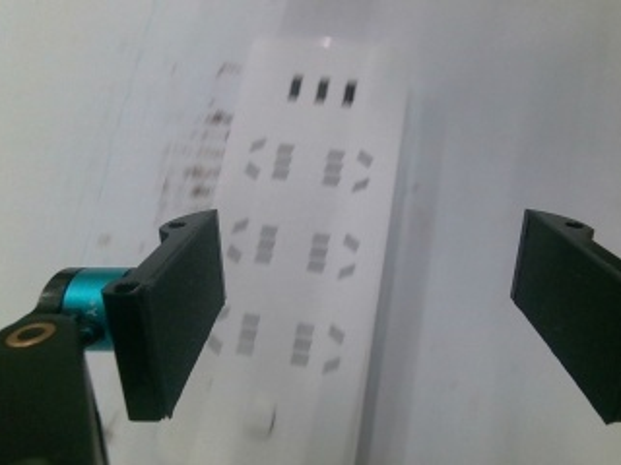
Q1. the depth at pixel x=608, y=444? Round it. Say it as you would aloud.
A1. eighteen centimetres

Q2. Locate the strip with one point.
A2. x=309, y=252

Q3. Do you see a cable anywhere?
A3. no

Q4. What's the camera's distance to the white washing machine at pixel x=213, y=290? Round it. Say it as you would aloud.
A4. can't see any white washing machine

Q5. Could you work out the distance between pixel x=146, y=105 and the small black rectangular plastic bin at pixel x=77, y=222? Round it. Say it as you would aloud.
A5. no small black rectangular plastic bin in this image

